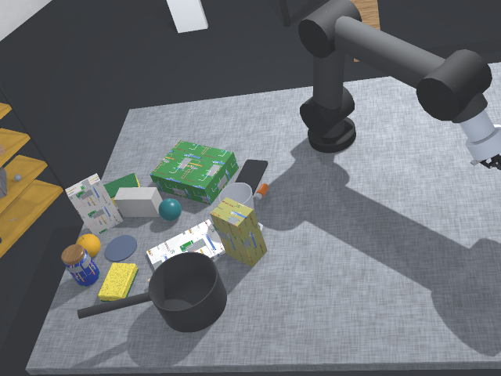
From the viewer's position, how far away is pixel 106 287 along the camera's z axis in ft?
5.138

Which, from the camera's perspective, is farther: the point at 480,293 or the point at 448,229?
the point at 448,229

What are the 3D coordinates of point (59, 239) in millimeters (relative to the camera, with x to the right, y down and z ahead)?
(-863, 231, 2754)

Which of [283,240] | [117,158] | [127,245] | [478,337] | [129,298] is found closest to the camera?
[478,337]

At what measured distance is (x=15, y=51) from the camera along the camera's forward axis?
4.228 meters

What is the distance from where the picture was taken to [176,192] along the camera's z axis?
5.842ft

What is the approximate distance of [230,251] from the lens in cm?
155.9

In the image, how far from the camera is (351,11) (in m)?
1.468

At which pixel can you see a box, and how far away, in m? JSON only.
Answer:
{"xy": [94, 204], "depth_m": 1.691}

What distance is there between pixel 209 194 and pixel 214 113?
42.4 cm

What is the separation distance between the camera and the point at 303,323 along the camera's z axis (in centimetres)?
138.5

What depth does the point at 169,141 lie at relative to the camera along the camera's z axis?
1.990 m

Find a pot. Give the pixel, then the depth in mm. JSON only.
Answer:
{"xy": [178, 292], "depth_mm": 1530}

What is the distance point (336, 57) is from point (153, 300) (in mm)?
745

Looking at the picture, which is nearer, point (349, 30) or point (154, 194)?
point (349, 30)

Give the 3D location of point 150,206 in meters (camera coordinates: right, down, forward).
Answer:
(-0.281, 0.052, 1.721)

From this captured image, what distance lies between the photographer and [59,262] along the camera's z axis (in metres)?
2.647

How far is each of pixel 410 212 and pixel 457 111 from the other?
363 mm

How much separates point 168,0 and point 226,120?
1.972m
